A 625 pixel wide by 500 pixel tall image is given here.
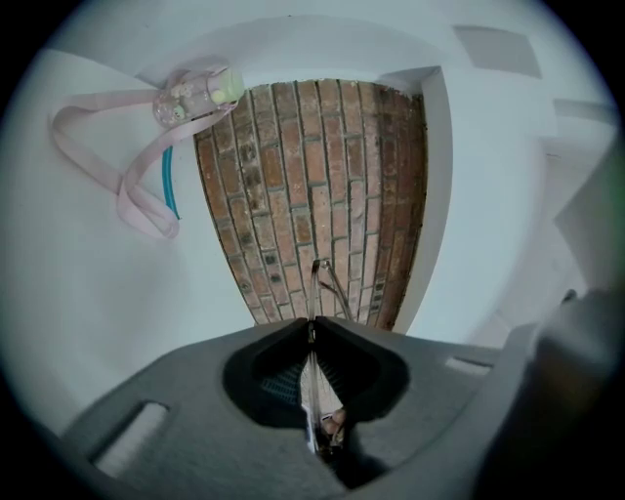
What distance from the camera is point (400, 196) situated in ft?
1.460

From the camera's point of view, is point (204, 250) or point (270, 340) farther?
point (204, 250)

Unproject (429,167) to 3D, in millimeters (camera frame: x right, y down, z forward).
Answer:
(364, -253, 352)

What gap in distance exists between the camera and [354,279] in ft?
1.885

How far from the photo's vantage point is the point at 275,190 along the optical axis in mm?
395

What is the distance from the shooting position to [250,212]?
412 mm

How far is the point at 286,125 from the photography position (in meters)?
0.323

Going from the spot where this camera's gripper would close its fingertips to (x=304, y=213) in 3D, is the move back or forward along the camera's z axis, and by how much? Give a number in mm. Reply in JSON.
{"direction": "forward", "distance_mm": 324}

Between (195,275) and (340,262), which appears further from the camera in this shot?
(340,262)

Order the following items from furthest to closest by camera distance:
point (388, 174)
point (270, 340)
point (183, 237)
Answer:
point (388, 174) → point (183, 237) → point (270, 340)

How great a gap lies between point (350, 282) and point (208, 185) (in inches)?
23.66

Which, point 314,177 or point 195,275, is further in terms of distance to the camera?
point 314,177

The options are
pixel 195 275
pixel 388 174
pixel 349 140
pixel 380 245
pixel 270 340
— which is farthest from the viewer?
pixel 380 245

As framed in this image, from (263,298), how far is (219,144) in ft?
1.799

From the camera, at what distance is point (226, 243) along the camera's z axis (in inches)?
17.50

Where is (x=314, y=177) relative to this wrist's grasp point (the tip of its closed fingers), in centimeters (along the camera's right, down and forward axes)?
(0.0, -25.6, 28.3)

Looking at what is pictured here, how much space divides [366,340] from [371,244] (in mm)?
490

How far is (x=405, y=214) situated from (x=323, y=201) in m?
0.310

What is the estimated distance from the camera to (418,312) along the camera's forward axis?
0.505 metres

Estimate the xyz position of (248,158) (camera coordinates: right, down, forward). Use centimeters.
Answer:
(-17.3, -24.6, 34.8)

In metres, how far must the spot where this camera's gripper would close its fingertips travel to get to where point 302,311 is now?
0.554

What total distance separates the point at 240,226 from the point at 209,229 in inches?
3.78

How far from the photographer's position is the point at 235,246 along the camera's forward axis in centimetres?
45.2

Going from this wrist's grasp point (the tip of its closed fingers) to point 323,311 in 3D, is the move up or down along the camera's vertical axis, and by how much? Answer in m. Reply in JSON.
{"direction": "down", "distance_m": 0.228}

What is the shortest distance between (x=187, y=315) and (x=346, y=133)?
2.019ft

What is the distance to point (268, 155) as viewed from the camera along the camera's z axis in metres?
0.352

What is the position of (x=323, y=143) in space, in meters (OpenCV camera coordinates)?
(0.032, -0.291, 0.354)
